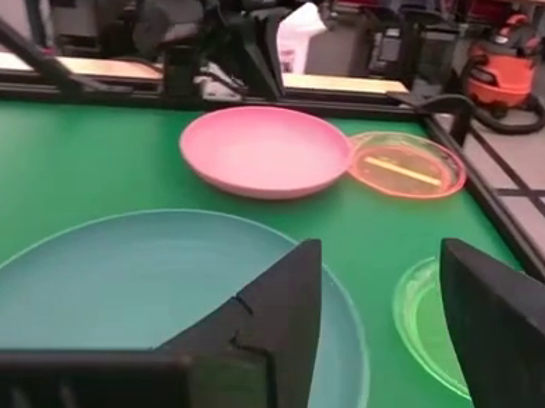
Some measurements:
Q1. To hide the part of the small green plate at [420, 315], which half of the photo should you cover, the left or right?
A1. Right.

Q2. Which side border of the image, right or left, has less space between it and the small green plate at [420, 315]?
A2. Right.

